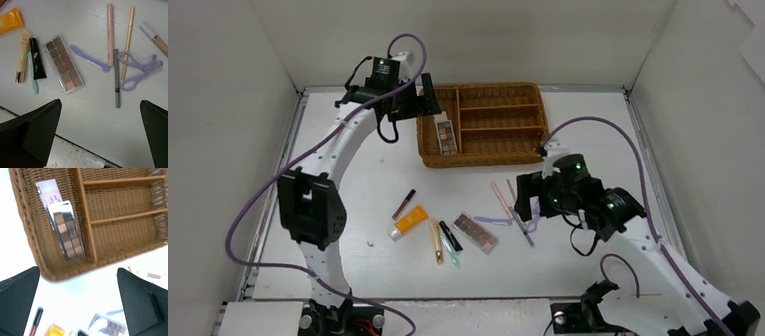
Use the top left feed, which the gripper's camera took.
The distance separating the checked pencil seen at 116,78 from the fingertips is 158 mm.
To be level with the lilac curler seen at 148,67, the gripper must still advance 125 mm.
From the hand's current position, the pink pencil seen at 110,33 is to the right.
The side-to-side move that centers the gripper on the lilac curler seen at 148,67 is 98 mm to the right.
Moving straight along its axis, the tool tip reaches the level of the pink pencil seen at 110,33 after 190 mm.
